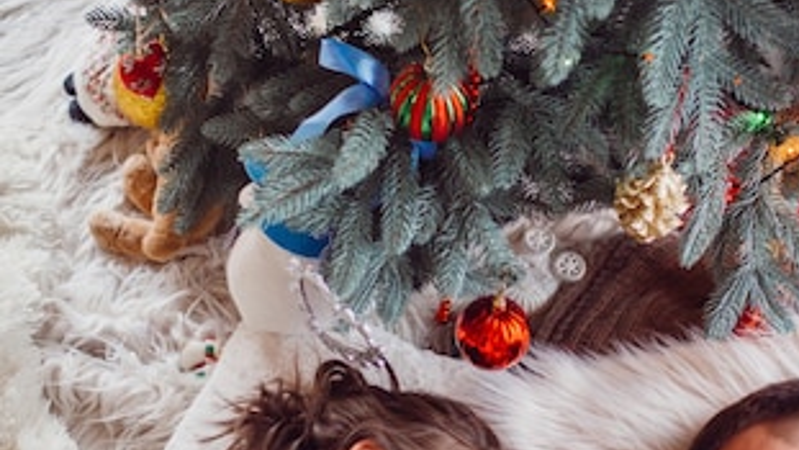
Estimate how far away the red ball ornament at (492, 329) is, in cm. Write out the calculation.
Edge pixels: (453, 333), (531, 333)
Actual size ≈ 9.1 cm
Apparent size = 531 - 453 = 78 px
Focal length ≈ 1450 px
Depth = focal length · actual size / apparent size = 1450 · 9.1 / 78 = 169.2 cm
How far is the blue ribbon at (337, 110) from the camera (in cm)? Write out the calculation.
Edge pixels: (353, 45), (270, 240)
Actual size ≈ 22.4 cm
Apparent size = √((353 - 270)² + (240 - 45)²) = 212 px
Depth = focal length · actual size / apparent size = 1450 · 22.4 / 212 = 153.2 cm
